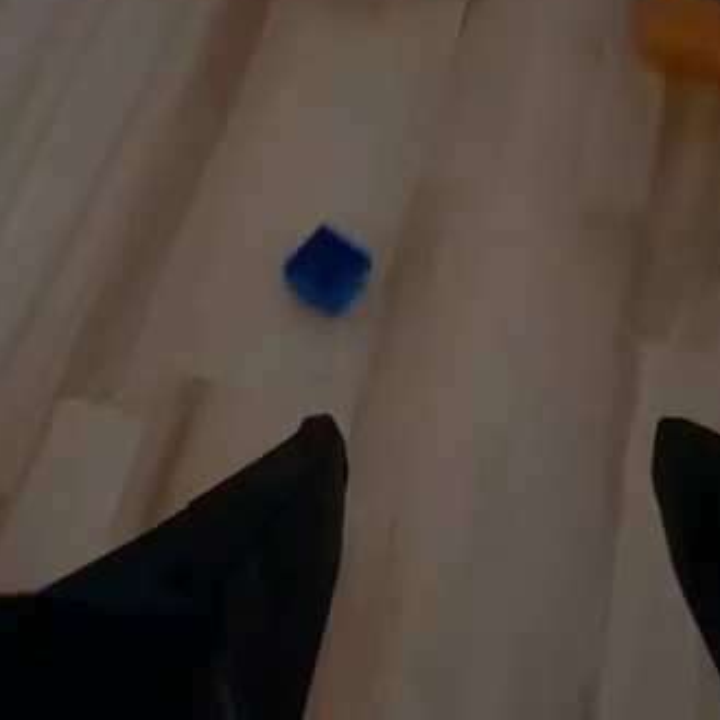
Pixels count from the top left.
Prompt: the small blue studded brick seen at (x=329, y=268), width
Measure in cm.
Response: About 3.8 centimeters

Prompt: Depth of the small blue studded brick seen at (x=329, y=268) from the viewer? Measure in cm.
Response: About 35.2 centimeters

